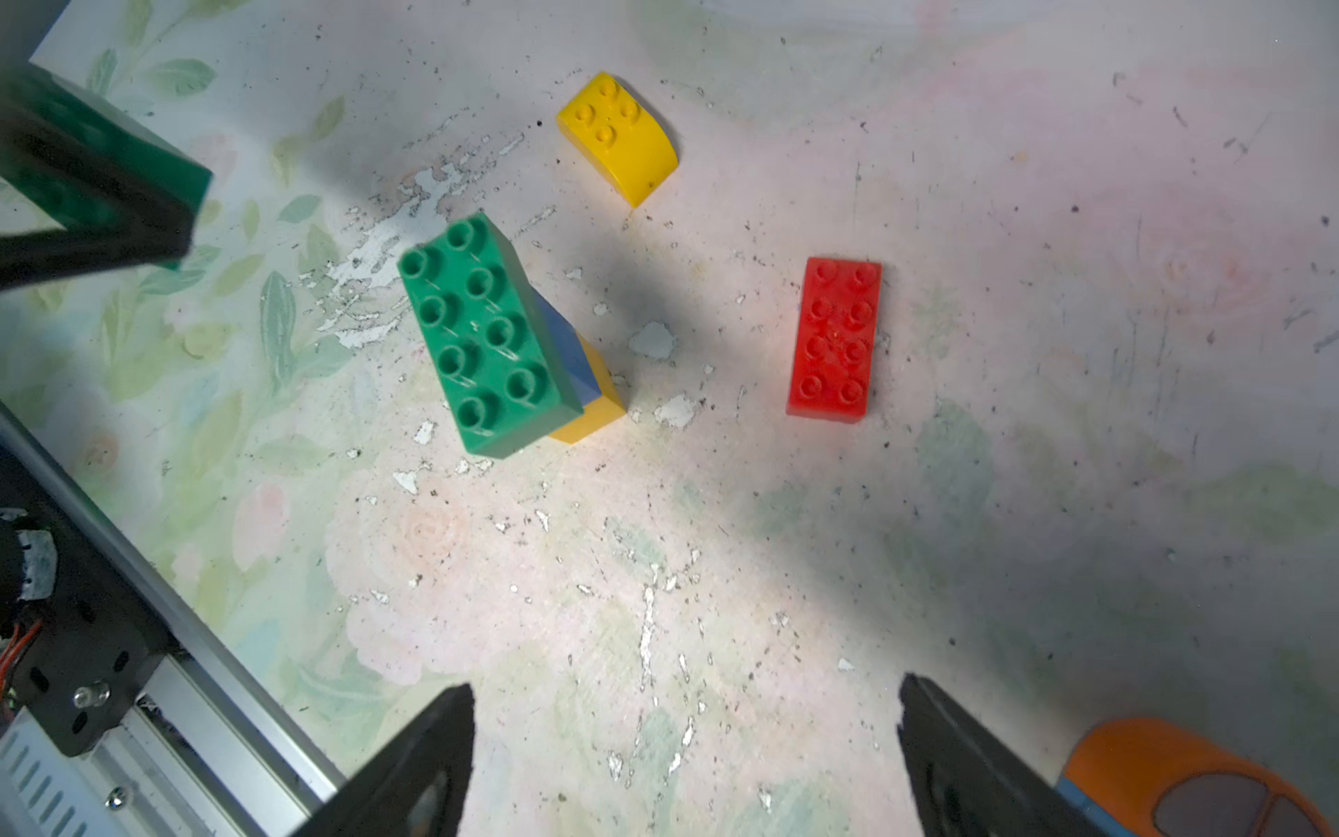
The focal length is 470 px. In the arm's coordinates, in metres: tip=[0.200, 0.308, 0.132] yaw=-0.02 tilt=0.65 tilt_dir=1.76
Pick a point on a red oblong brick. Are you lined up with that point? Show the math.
Red oblong brick: pixel (832, 337)
Where the gripper would land if it went straight down: (720, 602)
Gap right in the picture ≈ 0.050 m
Gap up in the picture ≈ 0.106 m
Picture right, in the arm's axes = (cos(yaw), sin(yaw)) = (cos(-0.02), sin(-0.02)) = (1.000, -0.020)
Picture up, in the arm's axes = (-sin(yaw), cos(yaw)) = (0.020, 1.000)
Move = gap right * picture right + gap up * picture up = 0.050 * (1.000, -0.020) + 0.106 * (0.020, 1.000) = (0.052, 0.105) m
New position = tip + move = (0.200, 0.308) + (0.052, 0.105) = (0.252, 0.413) m
Distance to move = sqrt(0.052^2 + 0.105^2) = 0.117 m
Lined up (within 0.02 m)? 0.117 >= 0.02, so no
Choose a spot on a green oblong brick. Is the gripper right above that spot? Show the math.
Green oblong brick: pixel (485, 333)
Where the gripper would land if it went straight down: (720, 602)
Gap right in the picture ≈ -0.059 m
Gap up in the picture ≈ 0.082 m
Picture right, in the arm's axes = (cos(yaw), sin(yaw)) = (cos(-0.02), sin(-0.02)) = (1.000, -0.020)
Picture up, in the arm's axes = (-sin(yaw), cos(yaw)) = (0.020, 1.000)
Move = gap right * picture right + gap up * picture up = -0.059 * (1.000, -0.020) + 0.082 * (0.020, 1.000) = (-0.057, 0.083) m
New position = tip + move = (0.200, 0.308) + (-0.057, 0.083) = (0.143, 0.391) m
Distance to move = sqrt((-0.057)^2 + 0.083^2) = 0.101 m
Lined up (within 0.02 m)? 0.101 >= 0.02, so no
